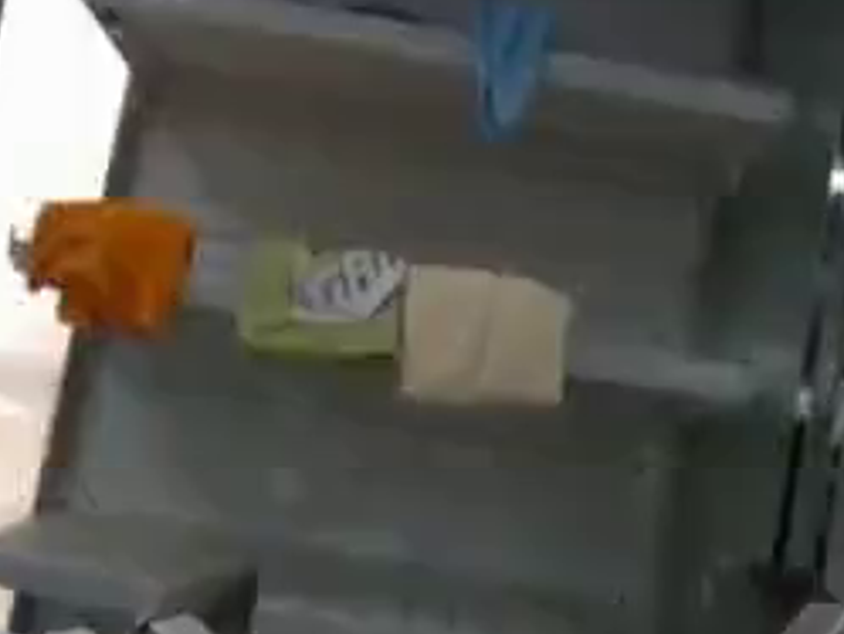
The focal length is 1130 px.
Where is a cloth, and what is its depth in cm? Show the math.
Position in the image: (483, 317)
Edge pixels: (406, 332), (565, 342)
Apparent size = √((565 - 406)² + (342 - 332)²) = 159 px
Physical size ≈ 18.4 cm
Depth = focal length · physical size / apparent size = 1130 · 18.4 / 159 = 130.8 cm
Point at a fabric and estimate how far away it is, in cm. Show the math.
Position in the image: (113, 249)
Edge pixels: (25, 252), (189, 276)
Apparent size = √((189 - 25)² + (276 - 252)²) = 166 px
Physical size ≈ 19.4 cm
Depth = focal length · physical size / apparent size = 1130 · 19.4 / 166 = 132.1 cm
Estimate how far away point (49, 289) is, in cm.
130.6
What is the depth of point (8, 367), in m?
1.452
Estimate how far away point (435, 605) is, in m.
1.425
